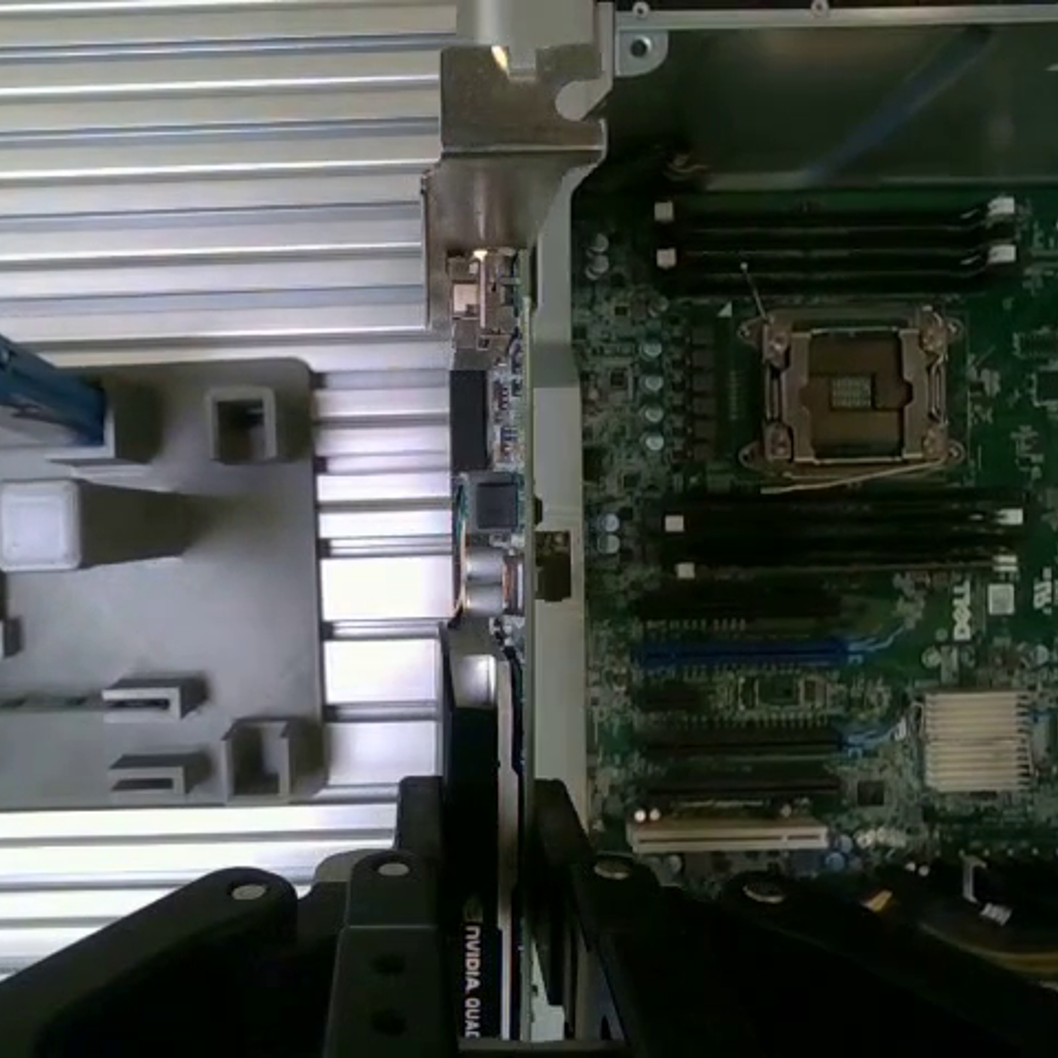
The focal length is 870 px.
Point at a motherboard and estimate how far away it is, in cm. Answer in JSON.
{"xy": [854, 395], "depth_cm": 38.7}
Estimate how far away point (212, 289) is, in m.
0.412
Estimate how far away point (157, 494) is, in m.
0.379
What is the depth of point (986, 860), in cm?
39.2
